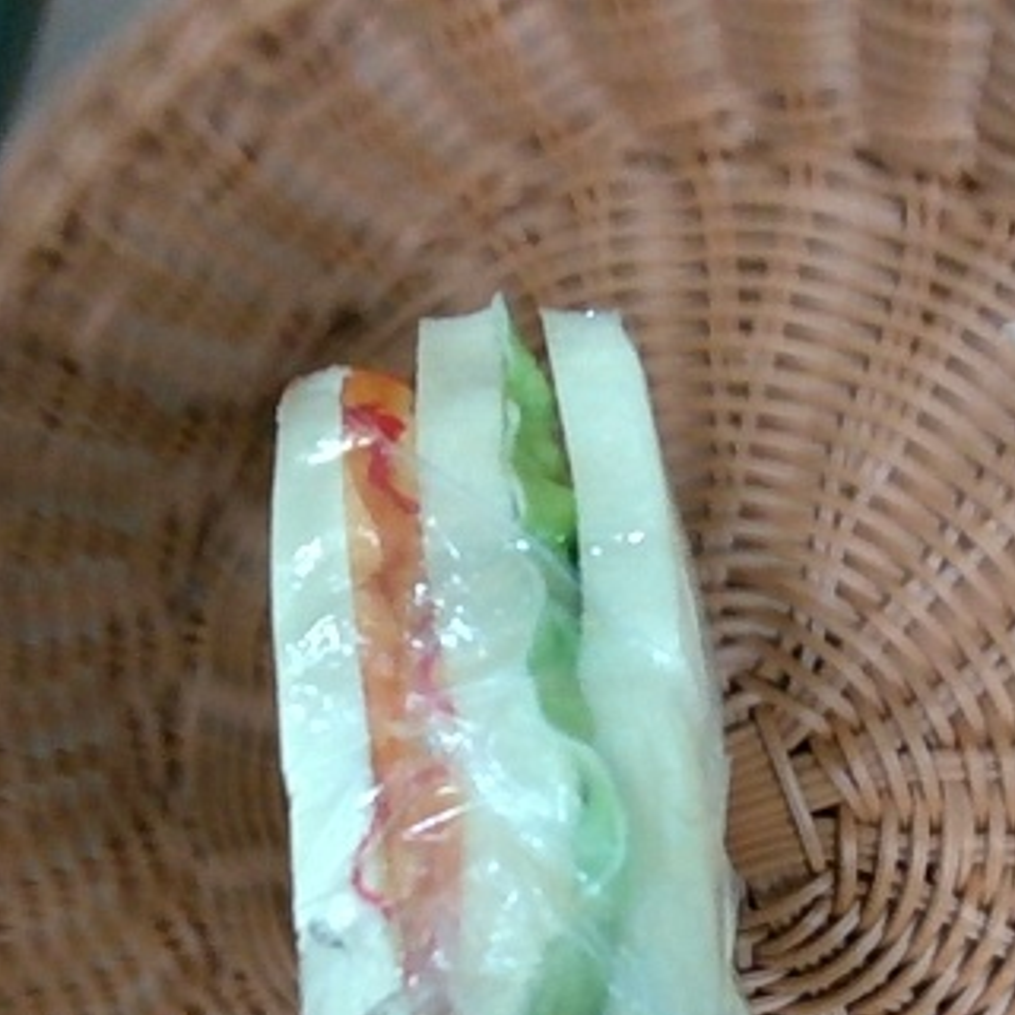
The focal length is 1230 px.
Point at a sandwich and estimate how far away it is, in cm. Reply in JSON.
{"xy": [493, 845], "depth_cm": 11.4}
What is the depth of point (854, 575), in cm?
20.5
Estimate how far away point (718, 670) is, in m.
0.21
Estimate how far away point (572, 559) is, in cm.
13.3
